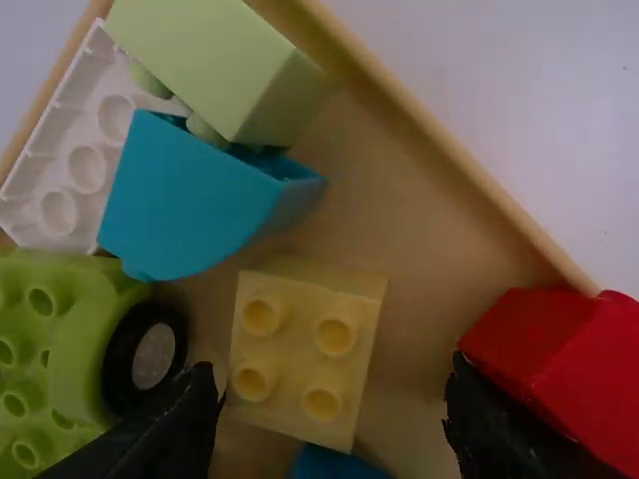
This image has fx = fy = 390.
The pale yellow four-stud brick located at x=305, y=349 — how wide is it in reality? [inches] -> My estimate is 1.3 inches.
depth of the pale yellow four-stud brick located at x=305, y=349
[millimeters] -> 86 millimeters or so.
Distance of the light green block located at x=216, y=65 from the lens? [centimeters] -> Somewhere near 6.8 centimeters.
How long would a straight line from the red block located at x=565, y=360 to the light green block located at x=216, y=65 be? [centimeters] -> It's about 7.8 centimeters.
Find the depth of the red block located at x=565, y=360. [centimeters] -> I'd say 6.4 centimeters.
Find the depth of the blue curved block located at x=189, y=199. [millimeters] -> About 74 millimeters from the camera.
